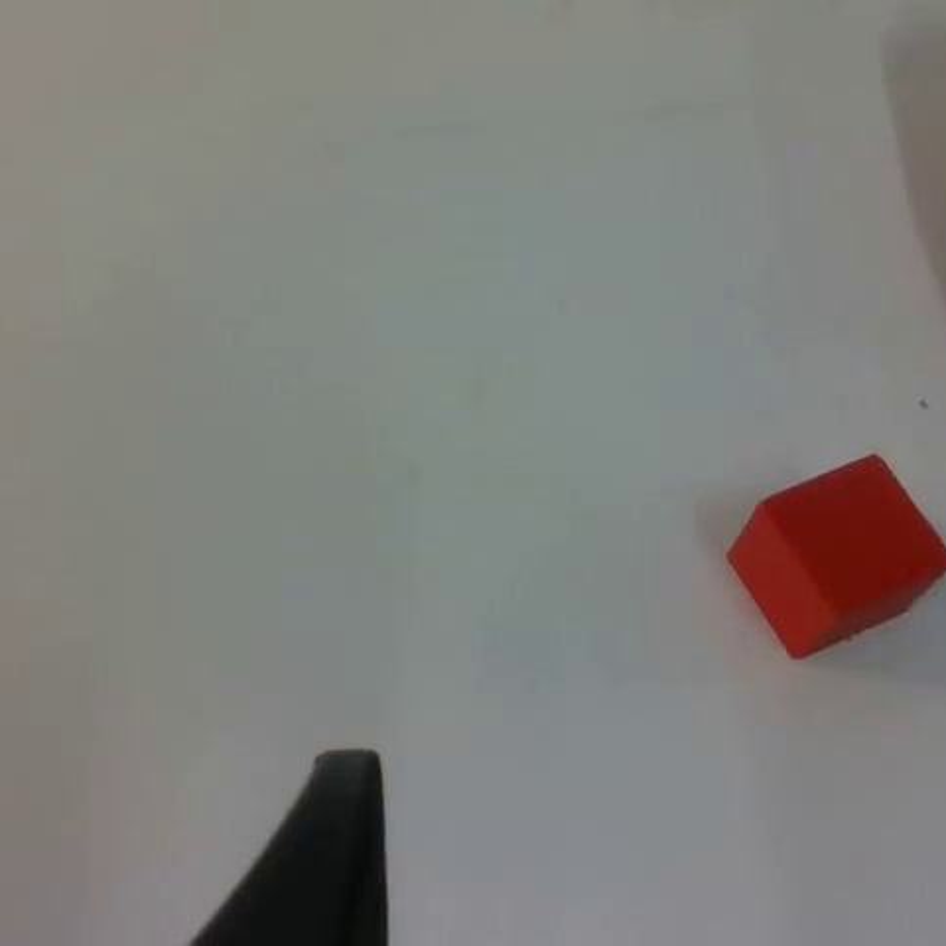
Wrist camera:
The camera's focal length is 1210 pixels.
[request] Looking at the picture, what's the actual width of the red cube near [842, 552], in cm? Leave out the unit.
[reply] 6.6
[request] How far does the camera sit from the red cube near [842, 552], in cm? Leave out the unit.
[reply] 41.5
